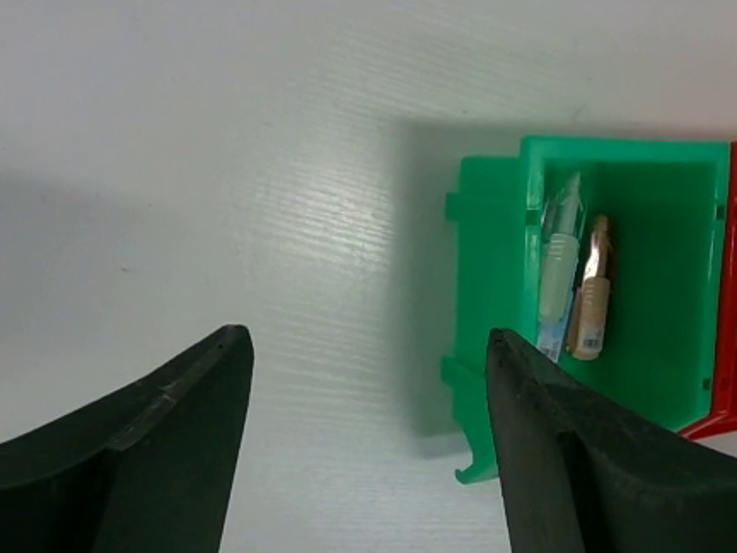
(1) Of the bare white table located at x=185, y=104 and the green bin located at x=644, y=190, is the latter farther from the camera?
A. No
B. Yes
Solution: B. Yes
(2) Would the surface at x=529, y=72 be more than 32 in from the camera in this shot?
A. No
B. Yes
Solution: A. No
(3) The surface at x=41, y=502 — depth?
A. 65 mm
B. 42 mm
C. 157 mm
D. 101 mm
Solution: A. 65 mm
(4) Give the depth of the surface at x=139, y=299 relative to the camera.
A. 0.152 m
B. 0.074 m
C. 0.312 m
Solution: C. 0.312 m
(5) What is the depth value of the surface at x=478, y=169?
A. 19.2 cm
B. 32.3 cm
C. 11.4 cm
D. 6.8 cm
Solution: B. 32.3 cm
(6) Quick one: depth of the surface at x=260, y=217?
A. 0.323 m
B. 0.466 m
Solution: A. 0.323 m
